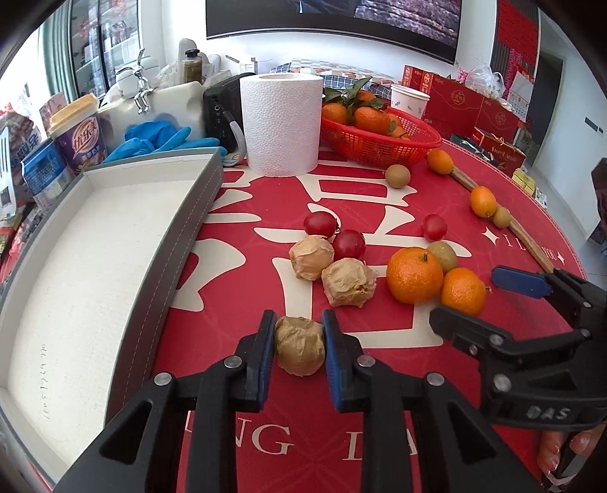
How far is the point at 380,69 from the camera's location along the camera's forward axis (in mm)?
1226

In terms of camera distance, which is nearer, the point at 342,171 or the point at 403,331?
the point at 403,331

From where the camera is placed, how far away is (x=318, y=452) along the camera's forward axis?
0.276 ft

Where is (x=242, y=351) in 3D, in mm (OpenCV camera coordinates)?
(-22, 37, 87)

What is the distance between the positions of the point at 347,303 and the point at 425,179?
7.98 inches

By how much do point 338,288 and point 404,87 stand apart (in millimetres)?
413

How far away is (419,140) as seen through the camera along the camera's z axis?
25.7 centimetres

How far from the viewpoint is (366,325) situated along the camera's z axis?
0.421 feet

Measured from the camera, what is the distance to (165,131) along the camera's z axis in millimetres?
207

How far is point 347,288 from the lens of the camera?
11.9 centimetres

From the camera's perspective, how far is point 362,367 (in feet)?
0.241

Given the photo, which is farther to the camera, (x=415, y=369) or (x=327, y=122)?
(x=327, y=122)

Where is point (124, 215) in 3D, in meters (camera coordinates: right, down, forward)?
(-0.169, -0.043, 0.179)

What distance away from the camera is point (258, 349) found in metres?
0.085

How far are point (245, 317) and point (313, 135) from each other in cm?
17.4

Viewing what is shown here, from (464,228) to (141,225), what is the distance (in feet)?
0.993

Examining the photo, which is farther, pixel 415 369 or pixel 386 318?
pixel 386 318
